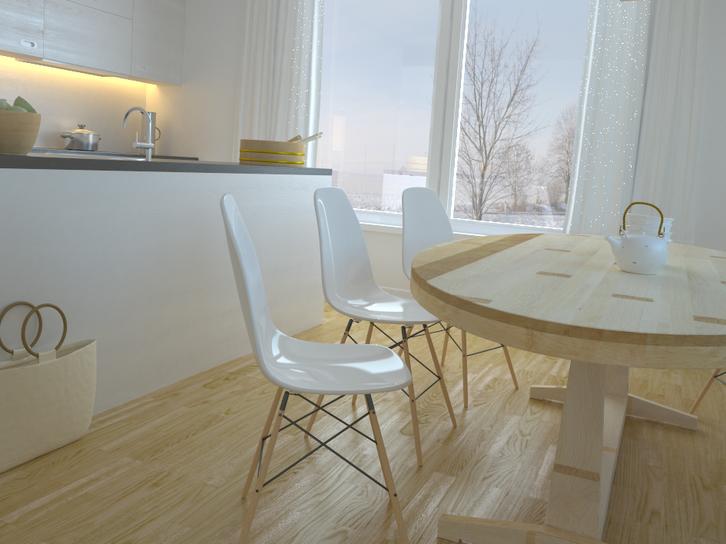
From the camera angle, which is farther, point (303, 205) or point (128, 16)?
point (128, 16)

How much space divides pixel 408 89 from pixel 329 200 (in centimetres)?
268

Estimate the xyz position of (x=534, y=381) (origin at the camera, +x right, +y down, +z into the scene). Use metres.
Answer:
(0.83, 0.53, 3.33)

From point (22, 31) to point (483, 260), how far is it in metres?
3.67

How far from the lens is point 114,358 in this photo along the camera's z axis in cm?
263

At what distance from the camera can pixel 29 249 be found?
2.20m

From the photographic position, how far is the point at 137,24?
514 centimetres

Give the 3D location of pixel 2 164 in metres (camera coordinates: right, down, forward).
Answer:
(-1.10, -0.33, 2.07)

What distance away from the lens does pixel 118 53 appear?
5.01 meters

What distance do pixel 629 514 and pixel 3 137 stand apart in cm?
228

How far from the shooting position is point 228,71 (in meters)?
5.49

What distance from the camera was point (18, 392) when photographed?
2080 millimetres

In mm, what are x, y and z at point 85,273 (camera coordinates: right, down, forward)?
(-989, 6, 2434)

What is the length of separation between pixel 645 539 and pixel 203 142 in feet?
15.3

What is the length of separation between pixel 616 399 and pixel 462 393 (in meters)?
0.65

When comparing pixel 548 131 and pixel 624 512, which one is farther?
pixel 548 131

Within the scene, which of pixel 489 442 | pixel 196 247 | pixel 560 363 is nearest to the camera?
pixel 489 442

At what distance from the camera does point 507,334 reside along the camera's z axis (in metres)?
1.35

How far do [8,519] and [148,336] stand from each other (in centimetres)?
102

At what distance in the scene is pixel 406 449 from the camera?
8.06ft

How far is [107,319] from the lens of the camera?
2.56 meters

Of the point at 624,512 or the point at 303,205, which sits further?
the point at 303,205

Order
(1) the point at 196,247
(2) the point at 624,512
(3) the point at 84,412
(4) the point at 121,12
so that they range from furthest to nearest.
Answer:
1. (4) the point at 121,12
2. (1) the point at 196,247
3. (3) the point at 84,412
4. (2) the point at 624,512
